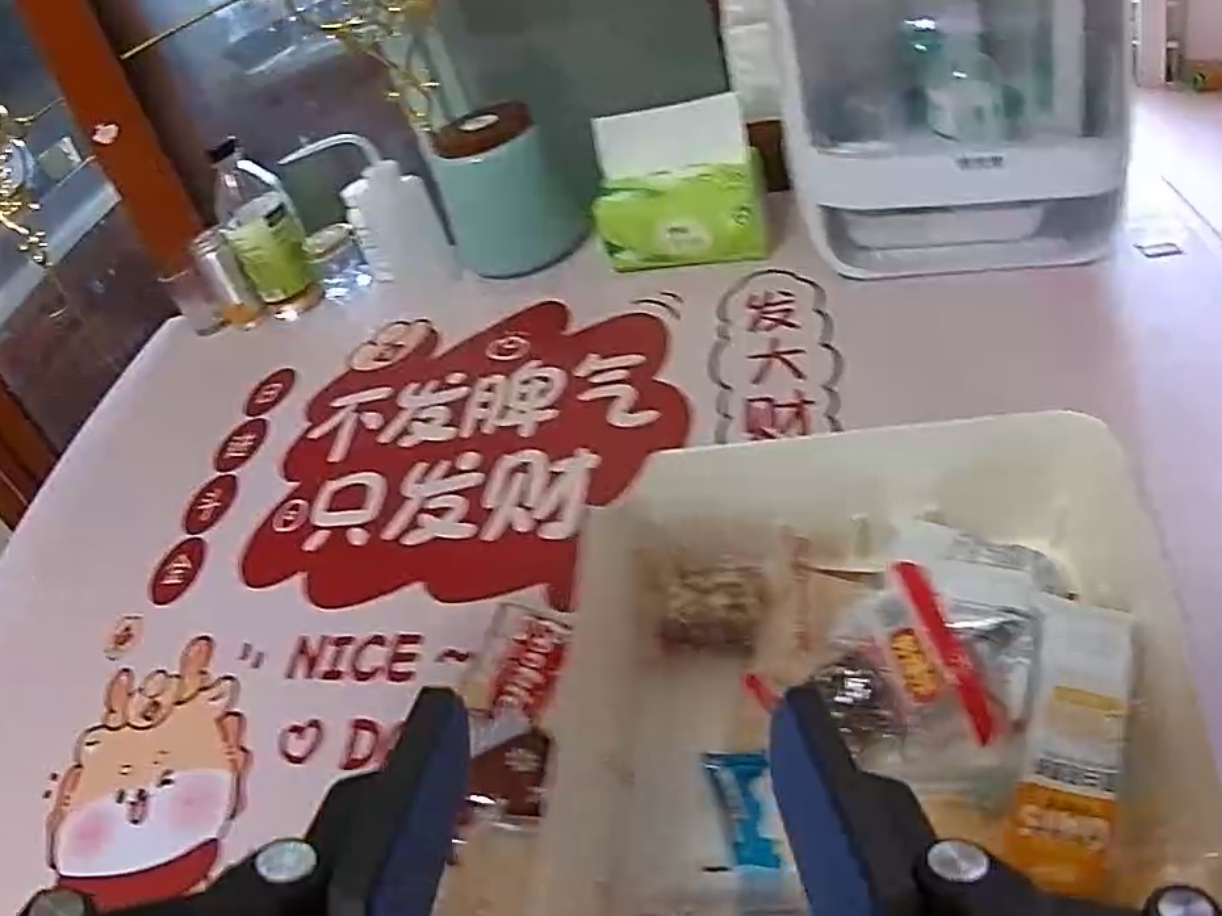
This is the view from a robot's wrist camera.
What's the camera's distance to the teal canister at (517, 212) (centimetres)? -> About 64.9 centimetres.
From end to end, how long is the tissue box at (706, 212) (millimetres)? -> About 133 millimetres.
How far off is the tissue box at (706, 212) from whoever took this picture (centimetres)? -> About 59.4 centimetres.
